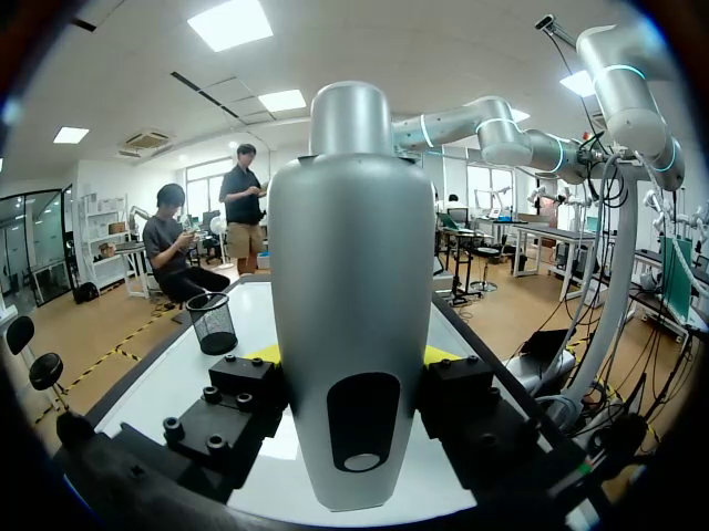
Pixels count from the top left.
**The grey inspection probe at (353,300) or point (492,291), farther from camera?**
point (492,291)

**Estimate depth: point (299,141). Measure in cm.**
462.9

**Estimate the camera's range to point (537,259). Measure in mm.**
2857

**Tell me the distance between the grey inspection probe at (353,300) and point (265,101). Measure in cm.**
358.3

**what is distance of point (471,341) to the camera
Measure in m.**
0.385

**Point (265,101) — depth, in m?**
2.573

